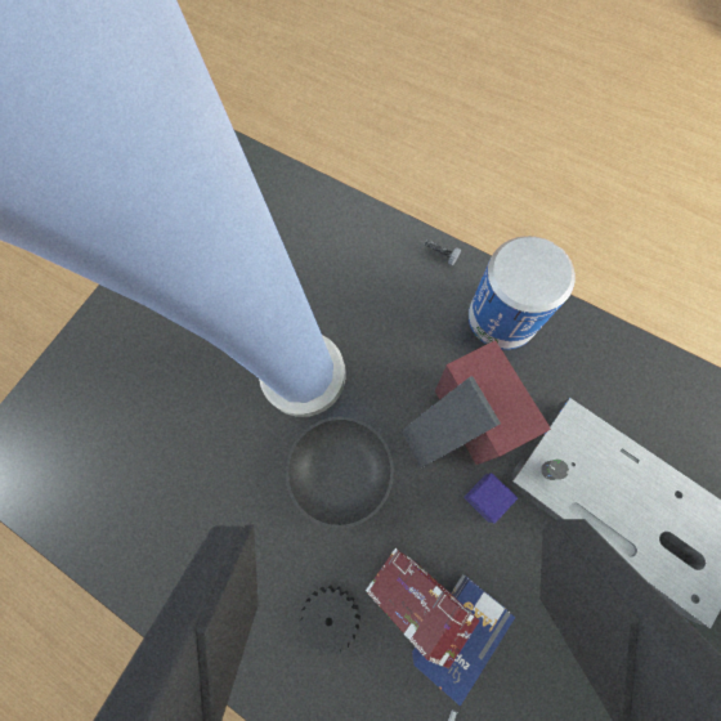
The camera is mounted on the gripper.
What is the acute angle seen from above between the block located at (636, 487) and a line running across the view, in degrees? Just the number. 38
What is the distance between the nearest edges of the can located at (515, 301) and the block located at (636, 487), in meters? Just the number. 0.070
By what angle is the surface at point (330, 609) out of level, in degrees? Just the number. 0
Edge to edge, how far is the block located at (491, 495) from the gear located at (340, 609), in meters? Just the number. 0.140
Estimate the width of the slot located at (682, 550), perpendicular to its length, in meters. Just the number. 0.015
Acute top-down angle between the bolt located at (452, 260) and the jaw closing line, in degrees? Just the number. 33
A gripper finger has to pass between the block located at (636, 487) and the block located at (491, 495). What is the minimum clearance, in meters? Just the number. 0.009
